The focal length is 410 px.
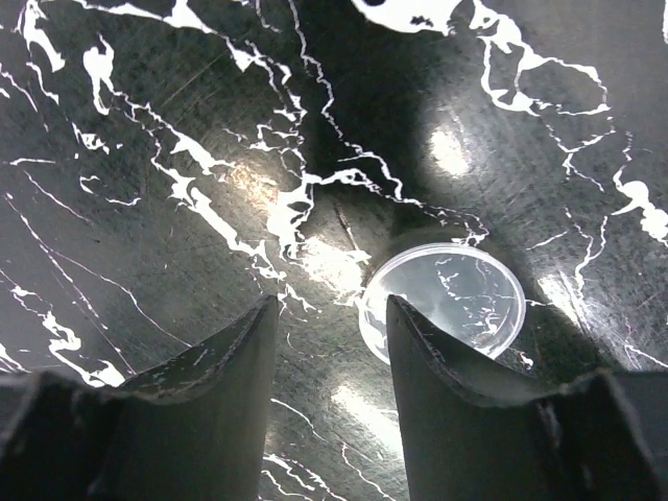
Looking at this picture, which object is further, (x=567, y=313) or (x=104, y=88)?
(x=567, y=313)

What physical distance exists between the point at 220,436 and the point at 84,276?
0.446ft

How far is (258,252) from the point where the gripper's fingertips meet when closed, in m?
0.040

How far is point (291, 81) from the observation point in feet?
0.430

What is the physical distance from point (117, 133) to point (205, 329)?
91 mm

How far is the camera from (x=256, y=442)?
4.27 inches

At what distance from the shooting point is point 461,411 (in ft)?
0.205

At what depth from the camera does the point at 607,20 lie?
11.7cm

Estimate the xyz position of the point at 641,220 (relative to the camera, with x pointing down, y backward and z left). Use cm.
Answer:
(-1.2, -14.8, -11.1)

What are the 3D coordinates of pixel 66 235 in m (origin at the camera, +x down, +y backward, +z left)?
(-0.008, -0.166, 0.112)

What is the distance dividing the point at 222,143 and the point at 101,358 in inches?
5.24

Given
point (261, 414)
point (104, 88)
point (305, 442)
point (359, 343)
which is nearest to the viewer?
point (261, 414)

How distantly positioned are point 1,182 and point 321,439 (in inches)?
7.51

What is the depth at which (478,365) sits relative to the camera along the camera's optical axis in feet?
0.276

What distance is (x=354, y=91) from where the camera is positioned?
0.131 meters

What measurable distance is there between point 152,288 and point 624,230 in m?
0.190

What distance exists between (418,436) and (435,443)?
0.018 metres

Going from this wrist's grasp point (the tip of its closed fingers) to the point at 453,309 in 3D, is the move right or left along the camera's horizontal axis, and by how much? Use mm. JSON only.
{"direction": "right", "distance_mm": 51}

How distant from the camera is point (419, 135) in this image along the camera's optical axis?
0.137 m

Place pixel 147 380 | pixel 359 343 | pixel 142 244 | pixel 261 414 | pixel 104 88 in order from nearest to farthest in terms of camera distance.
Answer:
pixel 147 380, pixel 261 414, pixel 104 88, pixel 142 244, pixel 359 343

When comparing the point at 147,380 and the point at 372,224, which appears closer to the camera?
the point at 147,380

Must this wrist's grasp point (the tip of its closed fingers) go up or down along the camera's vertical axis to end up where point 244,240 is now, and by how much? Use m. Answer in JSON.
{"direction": "up", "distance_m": 0.025}

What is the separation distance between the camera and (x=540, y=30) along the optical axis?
4.70 inches

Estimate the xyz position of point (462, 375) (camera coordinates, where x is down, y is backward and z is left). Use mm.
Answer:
(23, -79, -24)

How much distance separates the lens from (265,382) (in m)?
0.122

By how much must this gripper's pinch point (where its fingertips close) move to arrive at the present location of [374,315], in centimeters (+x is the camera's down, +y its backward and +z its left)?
(0.7, -2.8, -1.7)

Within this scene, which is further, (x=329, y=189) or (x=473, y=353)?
(x=329, y=189)
